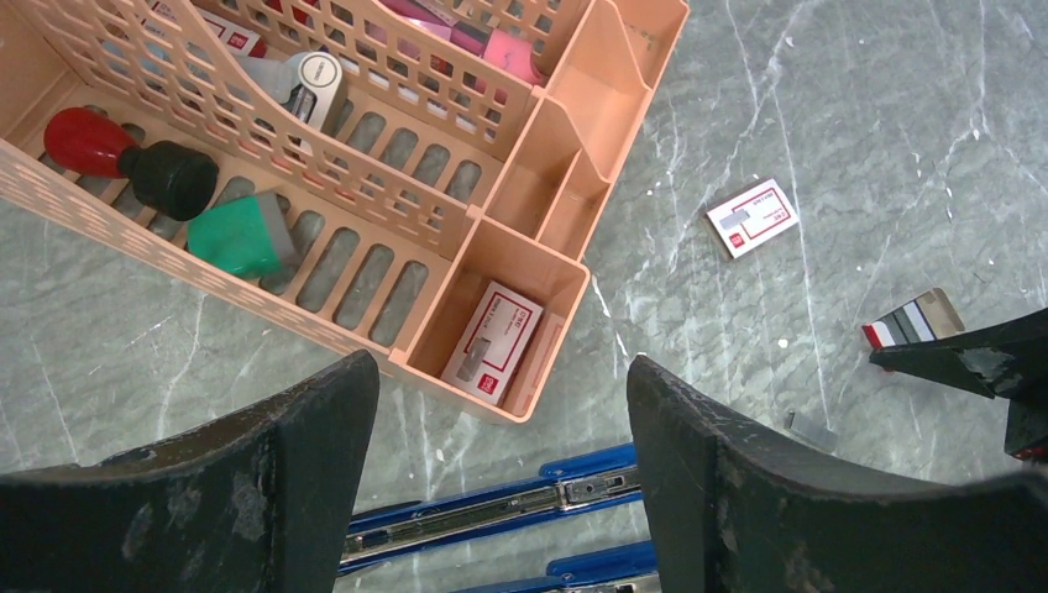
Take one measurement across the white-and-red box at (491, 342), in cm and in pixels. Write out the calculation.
Real size ≈ 3.6 cm
Endpoints: (466, 330), (521, 357)
Size in the image = √((521 - 466)² + (357 - 330)²) = 61 px
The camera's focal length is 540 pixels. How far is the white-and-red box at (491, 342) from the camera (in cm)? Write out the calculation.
Depth = focal length × real size / size in the image = 540 × 3.6 / 61 = 31.9 cm
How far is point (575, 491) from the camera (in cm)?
30.4
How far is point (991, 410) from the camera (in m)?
0.408
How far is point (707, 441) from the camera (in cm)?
8.5
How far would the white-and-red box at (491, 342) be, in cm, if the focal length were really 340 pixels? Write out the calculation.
Depth = focal length × real size / size in the image = 340 × 3.6 / 61 = 20.1 cm
